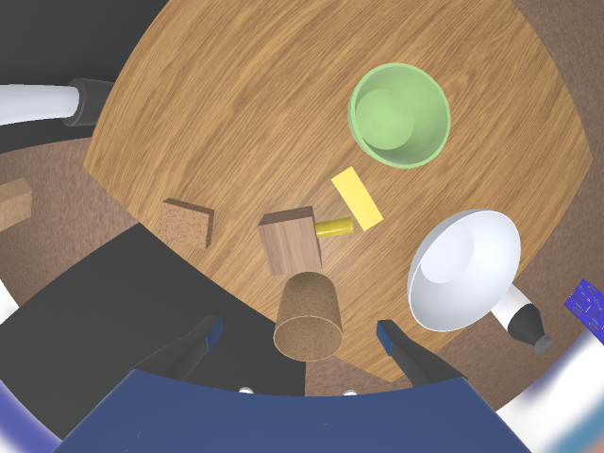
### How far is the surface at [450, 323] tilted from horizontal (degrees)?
76

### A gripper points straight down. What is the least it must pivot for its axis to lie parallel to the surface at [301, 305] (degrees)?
0

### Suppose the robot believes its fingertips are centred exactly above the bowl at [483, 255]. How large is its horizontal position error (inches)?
9

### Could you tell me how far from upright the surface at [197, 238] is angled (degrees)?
90

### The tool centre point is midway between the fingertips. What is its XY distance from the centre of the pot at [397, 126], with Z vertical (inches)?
7

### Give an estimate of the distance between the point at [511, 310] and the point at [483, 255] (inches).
4

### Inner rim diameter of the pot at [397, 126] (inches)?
4

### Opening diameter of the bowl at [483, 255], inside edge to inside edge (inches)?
7

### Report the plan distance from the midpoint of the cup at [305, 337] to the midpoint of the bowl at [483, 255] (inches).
9

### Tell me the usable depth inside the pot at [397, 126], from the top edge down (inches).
3

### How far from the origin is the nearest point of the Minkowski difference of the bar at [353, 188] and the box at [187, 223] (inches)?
7

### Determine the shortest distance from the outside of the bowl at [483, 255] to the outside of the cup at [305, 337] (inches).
4

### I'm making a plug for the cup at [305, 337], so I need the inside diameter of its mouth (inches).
3

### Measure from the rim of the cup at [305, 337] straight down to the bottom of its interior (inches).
4

